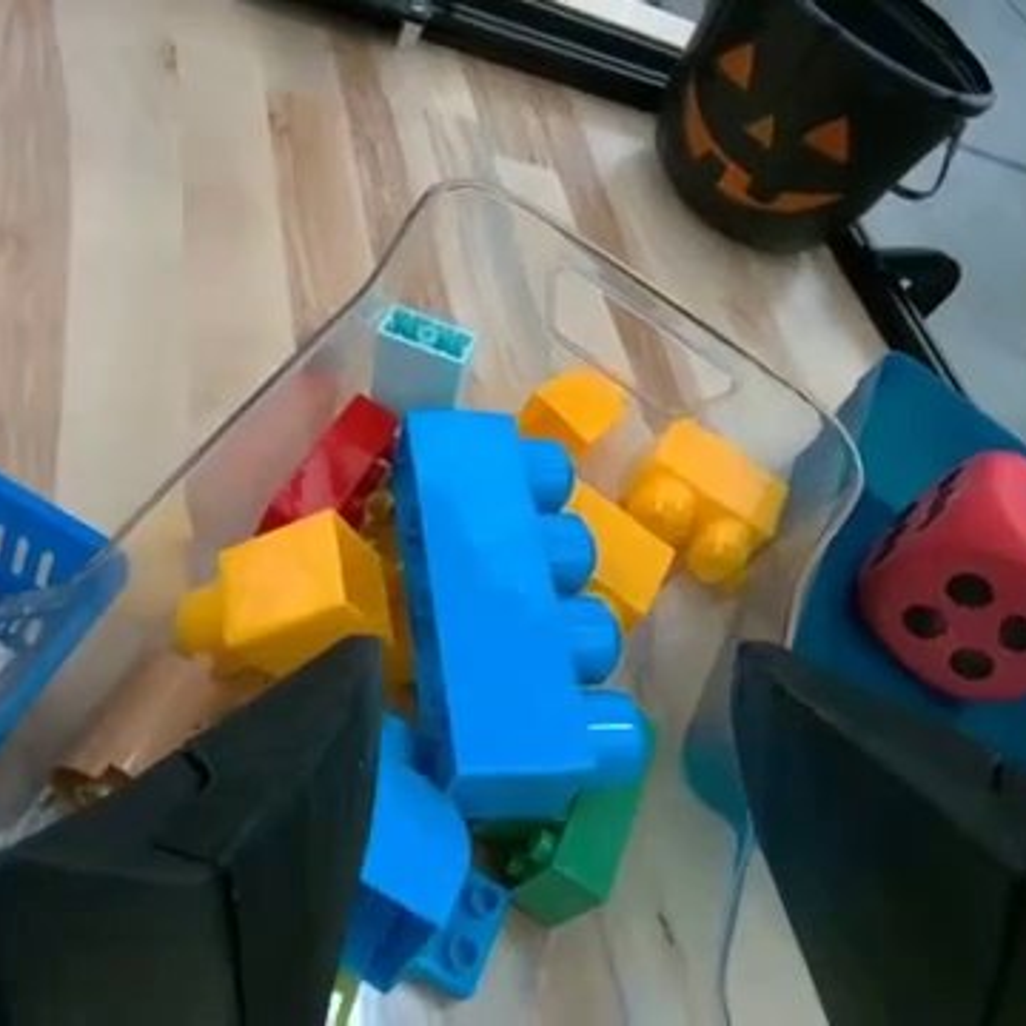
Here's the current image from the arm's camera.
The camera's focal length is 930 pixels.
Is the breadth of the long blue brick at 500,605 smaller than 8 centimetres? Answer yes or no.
Yes.
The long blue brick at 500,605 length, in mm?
Around 129 millimetres.
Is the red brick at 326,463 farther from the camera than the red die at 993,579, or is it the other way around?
The red die.
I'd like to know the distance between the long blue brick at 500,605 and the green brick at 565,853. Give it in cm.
Around 7.3 centimetres.
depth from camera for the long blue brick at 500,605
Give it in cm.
Around 26.5 centimetres.
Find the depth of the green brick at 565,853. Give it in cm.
Around 26.2 centimetres.
